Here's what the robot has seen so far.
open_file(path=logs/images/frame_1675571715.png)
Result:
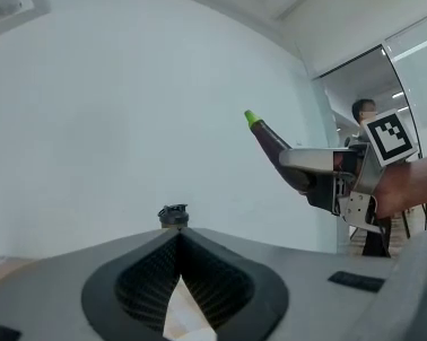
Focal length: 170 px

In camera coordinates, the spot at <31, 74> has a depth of 38.3 centimeters.
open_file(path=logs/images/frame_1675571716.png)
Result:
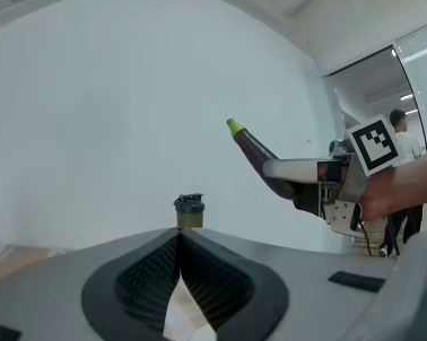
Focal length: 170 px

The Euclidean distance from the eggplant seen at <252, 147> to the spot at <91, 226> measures 60.5 centimeters.
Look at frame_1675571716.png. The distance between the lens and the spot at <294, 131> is 126.1 centimeters.
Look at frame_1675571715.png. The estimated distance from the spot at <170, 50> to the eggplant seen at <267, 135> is 86.3 centimeters.
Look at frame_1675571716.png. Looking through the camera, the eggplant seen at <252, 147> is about 26.7 centimeters away.
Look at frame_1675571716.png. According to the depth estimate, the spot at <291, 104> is 129.6 centimeters from the camera.
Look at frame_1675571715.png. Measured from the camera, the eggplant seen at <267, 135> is 26.6 centimeters away.
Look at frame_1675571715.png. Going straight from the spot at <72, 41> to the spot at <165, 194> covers 86.0 centimeters.
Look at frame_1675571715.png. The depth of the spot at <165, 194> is 71.1 centimeters.
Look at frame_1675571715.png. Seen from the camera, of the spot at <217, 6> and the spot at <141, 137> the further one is the spot at <217, 6>.
